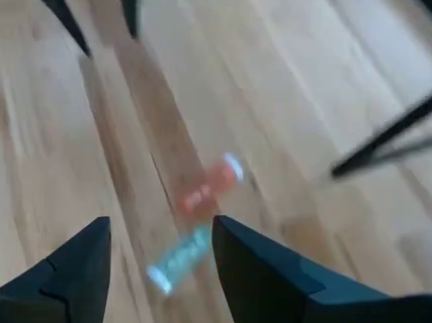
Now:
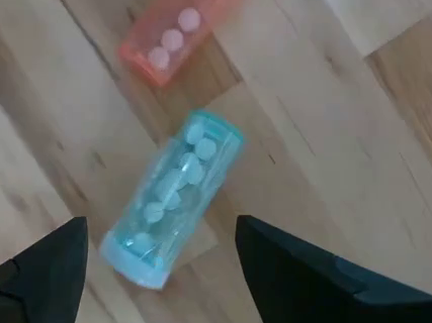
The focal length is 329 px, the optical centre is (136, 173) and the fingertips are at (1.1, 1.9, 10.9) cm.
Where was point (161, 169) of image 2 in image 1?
[179, 246]
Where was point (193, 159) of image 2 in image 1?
[194, 247]
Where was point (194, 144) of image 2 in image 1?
[196, 240]
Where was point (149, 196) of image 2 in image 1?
[171, 255]
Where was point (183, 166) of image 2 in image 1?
[189, 248]
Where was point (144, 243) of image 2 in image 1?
[164, 273]
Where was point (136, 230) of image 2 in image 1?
[162, 269]
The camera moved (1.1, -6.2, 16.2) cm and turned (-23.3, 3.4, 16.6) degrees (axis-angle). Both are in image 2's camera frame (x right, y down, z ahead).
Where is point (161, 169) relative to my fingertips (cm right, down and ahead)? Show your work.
Match in image 1: (179, 246)
Lens distortion: small
Corrected for the turn = (179, 246) rotated by (23.3, -3.4, -16.6) degrees = (159, 100)
Shift in y = 100 - 169 = -69 px
Pixels from centre = 100 - 173 = -73 px
Depth = (focal length * move down - pixels from centre * move ahead) / shift = (329 * (-6.2) - (-73) * 16.2) / (-69) = (-2039.8 - (-1182.6)) / (-69) = -857.2 / (-69) = 12.4 cm
Right of the camera = (x - centre x) * depth / focal length = (161 - 136) * 12.4 / 329 = 0.9 cm
Down from the camera = (y - centre y) * depth / focal length = (169 - 173) * 12.4 / 329 = -0.2 cm
Offset = (right, down, depth) - fingertips = (0.9, -0.2, 12.4) - (1.1, 1.9, 10.9) = (-0.2, -2.1, 1.5) cm
If I closed now, would that point be between the fingertips? no
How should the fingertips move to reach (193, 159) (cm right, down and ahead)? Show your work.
Match in image 1: (194, 247)
Lens distortion: small
Corrected for the turn = (194, 247) rotated by (23.3, -3.4, -16.6) degrees = (173, 96)
Shift in y = 96 - 159 = -63 px
Pixels from centre = 96 - 173 = -77 px
Depth = (focal length * move down - pixels from centre * move ahead) / shift = (329 * (-6.2) - (-77) * 16.2) / (-63) = (-2039.8 - (-1247.4)) / (-63) = -792.4 / (-63) = 12.6 cm
Right of the camera = (x - centre x) * depth / focal length = (193 - 136) * 12.6 / 329 = 2.2 cm
Down from the camera = (y - centre y) * depth / focal length = (159 - 173) * 12.6 / 329 = -0.5 cm
Offset = (right, down, depth) - fingertips = (2.2, -0.5, 12.6) - (1.1, 1.9, 10.9) = (1.1, -2.4, 1.7) cm
If I closed now, would that point be between the fingertips? no
